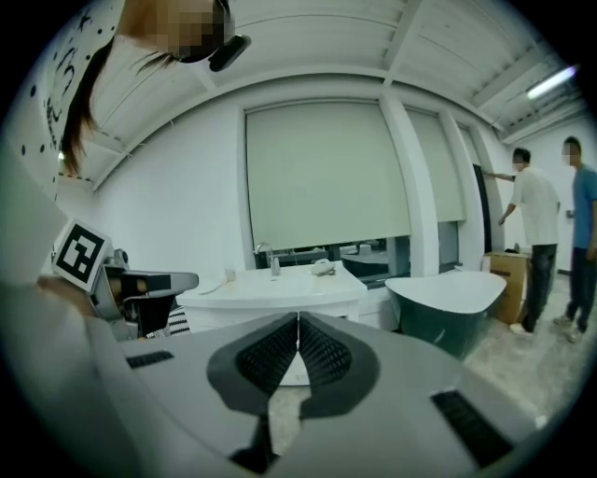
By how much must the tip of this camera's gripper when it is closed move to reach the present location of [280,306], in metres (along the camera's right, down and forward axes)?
(-0.080, 0.244, 0.470)

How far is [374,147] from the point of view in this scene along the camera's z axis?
1.183 metres

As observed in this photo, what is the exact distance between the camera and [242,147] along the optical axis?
46.02 inches

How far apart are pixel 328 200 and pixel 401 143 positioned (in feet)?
3.219

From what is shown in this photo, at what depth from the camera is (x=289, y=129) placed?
121.1 cm

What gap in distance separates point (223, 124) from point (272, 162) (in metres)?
0.668

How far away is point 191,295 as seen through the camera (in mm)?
667

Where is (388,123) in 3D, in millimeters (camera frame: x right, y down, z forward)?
(971, -1267, 1132)

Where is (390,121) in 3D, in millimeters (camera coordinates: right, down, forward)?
(974, -1264, 1096)

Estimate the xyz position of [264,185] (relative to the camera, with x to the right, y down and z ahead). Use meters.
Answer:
(-0.335, -0.504, 1.250)

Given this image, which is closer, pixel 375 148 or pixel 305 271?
pixel 305 271

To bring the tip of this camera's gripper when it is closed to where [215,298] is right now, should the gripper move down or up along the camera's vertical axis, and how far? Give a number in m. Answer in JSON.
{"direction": "down", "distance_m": 0.240}

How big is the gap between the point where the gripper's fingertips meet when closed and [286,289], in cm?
68.2

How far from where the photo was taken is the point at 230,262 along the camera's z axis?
1.099 meters

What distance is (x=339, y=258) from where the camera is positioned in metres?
1.284

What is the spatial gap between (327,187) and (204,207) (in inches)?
44.28

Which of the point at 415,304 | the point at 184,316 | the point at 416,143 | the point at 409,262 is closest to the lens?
the point at 415,304

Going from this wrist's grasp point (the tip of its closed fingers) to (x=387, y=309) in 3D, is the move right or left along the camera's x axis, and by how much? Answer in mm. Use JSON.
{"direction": "right", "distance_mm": 792}

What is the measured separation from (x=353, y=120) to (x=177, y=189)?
76.18 inches

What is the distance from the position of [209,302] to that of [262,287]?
326 millimetres

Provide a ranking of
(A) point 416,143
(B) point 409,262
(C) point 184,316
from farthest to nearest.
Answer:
(B) point 409,262 > (A) point 416,143 > (C) point 184,316

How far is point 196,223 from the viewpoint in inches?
43.32

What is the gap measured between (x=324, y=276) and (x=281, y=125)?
1494 mm

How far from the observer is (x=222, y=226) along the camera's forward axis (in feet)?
3.584

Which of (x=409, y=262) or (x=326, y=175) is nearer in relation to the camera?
(x=326, y=175)

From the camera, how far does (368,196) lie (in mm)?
1214

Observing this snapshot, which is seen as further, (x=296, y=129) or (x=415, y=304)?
(x=296, y=129)
